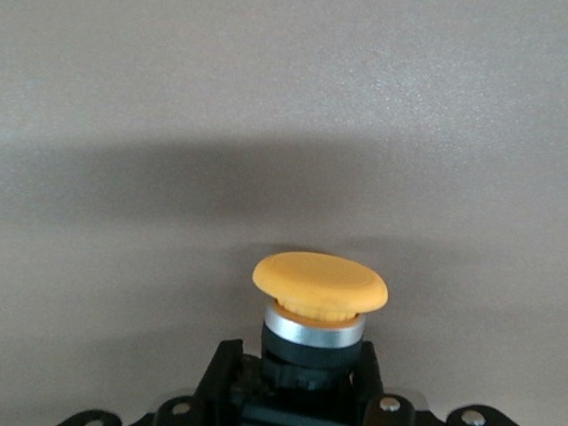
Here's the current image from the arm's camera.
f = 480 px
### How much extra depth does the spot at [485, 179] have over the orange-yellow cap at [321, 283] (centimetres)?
3.9cm.

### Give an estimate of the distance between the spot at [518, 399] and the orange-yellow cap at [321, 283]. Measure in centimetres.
11.2cm.

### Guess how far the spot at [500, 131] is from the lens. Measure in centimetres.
16.6cm.

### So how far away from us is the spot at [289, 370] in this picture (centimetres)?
12.8cm.

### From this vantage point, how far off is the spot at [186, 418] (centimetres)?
11.8cm.

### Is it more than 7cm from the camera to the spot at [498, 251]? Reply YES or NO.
YES.

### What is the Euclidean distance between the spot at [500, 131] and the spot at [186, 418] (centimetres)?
13.8cm.

